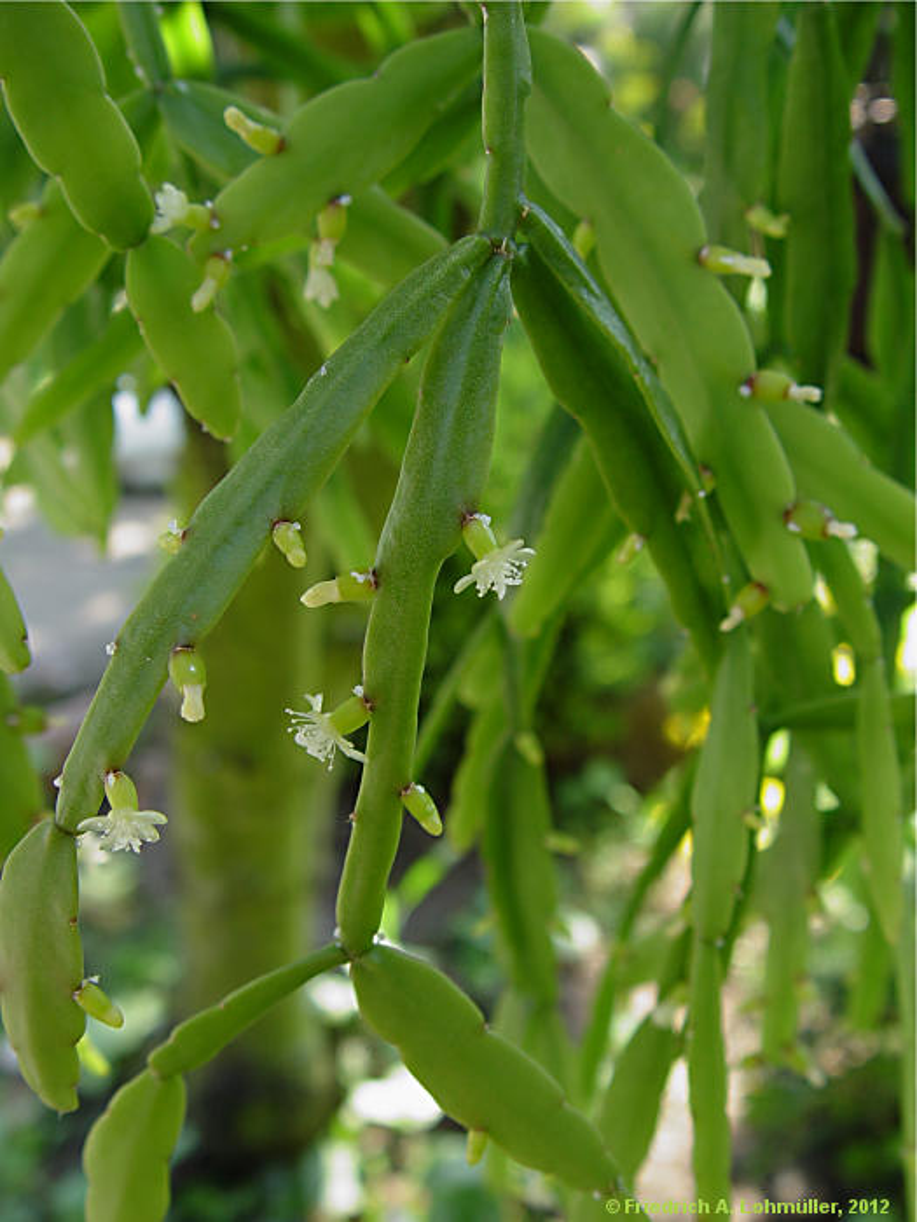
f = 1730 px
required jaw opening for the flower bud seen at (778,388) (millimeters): 4
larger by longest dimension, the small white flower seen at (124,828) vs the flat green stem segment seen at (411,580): flat green stem segment
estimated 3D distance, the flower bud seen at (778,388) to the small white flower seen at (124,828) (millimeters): 105
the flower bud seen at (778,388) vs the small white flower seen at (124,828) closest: small white flower
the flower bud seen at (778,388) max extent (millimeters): 11
